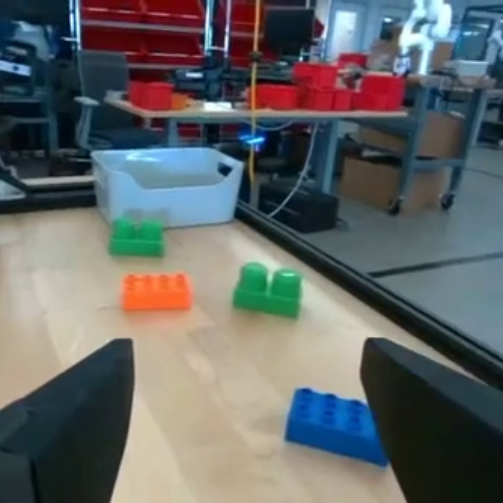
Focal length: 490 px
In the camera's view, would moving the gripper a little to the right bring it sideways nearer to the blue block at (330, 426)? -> yes
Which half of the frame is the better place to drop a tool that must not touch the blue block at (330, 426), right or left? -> left
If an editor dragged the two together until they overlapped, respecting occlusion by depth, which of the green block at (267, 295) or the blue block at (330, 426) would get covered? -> the green block
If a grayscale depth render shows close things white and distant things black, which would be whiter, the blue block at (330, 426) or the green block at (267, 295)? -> the blue block
